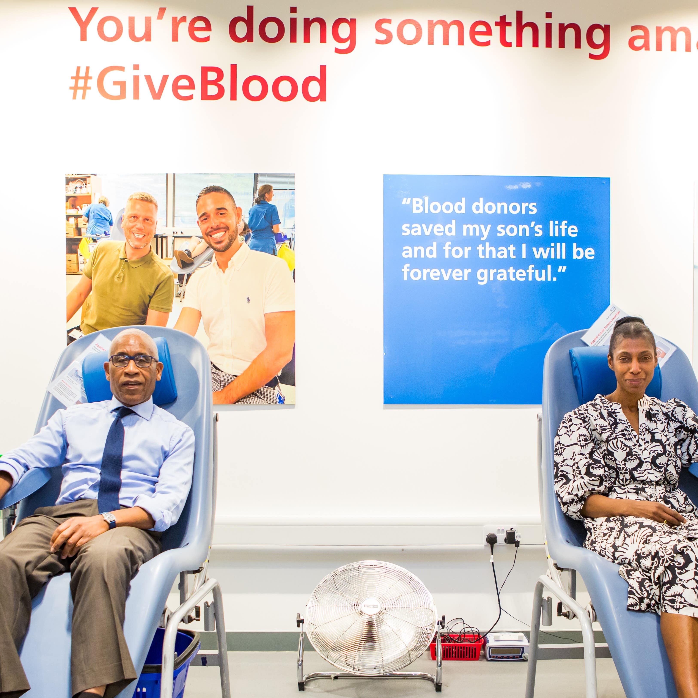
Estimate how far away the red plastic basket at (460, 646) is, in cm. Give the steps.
Opposite edges: (428, 646), (483, 646)
Physical span ≈ 22.1 cm
Span in pixels = 483 - 428 = 55 px
Focal length ≈ 680 px
Distance = focal length × physical span / span in pixels = 680 × 22.1 / 55 = 273.2 cm
